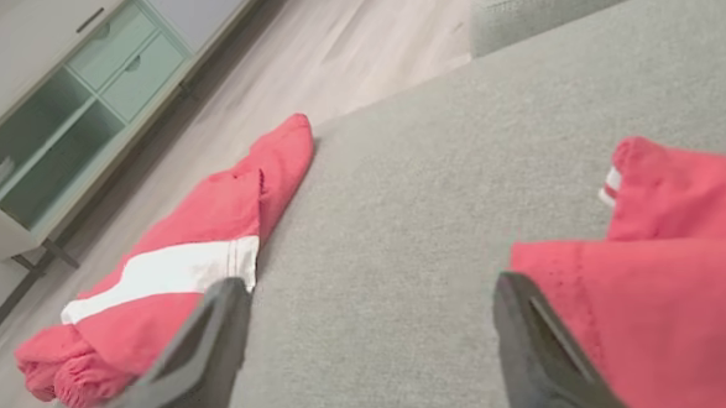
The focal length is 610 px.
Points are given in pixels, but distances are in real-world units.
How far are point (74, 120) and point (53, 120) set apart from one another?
0.069 meters

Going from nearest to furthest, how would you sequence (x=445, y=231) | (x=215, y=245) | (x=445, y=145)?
(x=445, y=231), (x=445, y=145), (x=215, y=245)

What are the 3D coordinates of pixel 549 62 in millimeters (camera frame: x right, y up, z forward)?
(103, 78, 342)

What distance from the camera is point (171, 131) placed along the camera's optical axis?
258.1cm

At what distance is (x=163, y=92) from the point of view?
2.385 meters

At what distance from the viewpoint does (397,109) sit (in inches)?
16.81

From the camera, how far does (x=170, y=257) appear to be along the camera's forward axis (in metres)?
0.368

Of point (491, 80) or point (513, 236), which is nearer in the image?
point (513, 236)

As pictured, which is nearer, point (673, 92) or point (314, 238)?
point (673, 92)

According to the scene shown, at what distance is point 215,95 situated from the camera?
2.551m

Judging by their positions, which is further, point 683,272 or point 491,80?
point 491,80

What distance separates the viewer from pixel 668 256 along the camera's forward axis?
0.122 metres

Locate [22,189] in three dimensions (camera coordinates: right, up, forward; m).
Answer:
(-1.139, 0.047, 2.039)

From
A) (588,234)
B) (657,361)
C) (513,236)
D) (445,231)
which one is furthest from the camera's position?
(445,231)

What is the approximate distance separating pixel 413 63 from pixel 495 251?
1292mm

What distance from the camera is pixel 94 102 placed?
219.5 cm

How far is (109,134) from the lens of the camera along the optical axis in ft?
7.432

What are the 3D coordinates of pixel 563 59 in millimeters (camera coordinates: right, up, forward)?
(108, 77, 332)

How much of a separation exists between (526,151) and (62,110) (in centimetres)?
222.3

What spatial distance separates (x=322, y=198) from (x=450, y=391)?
19.9cm

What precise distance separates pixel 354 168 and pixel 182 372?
12.09 inches

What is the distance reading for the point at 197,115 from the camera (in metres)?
2.495

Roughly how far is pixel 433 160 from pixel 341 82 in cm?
141.9
